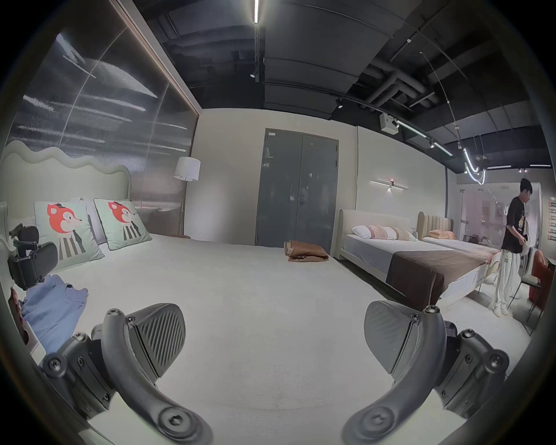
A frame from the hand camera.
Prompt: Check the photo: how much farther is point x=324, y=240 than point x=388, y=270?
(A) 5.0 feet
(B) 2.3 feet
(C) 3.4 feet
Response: (A)

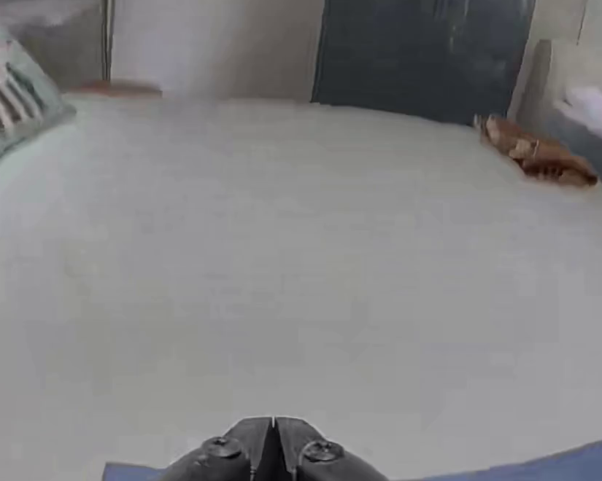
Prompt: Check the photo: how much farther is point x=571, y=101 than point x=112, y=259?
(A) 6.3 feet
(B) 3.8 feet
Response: (A)

